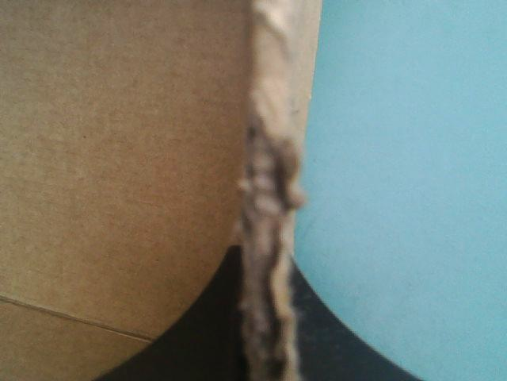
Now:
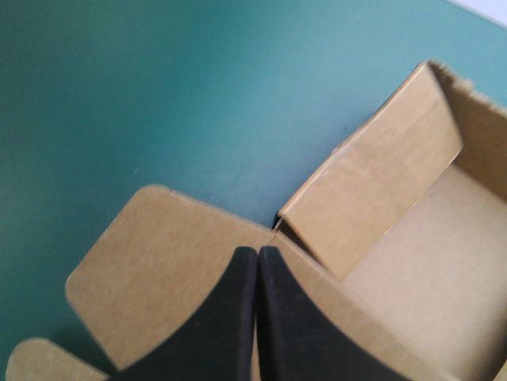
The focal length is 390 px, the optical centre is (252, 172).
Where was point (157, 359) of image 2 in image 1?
on the gripper
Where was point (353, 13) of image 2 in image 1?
out of view
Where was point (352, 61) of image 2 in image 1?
out of view
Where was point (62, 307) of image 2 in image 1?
out of view
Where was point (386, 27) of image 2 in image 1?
out of view
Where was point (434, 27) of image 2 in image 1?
out of view
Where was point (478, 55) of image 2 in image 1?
out of view
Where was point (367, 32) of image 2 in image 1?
out of view
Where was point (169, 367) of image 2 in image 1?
on the gripper
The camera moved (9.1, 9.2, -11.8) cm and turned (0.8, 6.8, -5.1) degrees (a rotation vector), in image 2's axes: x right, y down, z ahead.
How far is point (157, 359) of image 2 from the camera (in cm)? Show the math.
In image 1: it moves with the camera, so can't triangulate
Depth ≈ 6.4 cm
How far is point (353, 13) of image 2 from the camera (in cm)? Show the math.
In image 1: out of view, so can't triangulate
Depth ≈ 46.4 cm
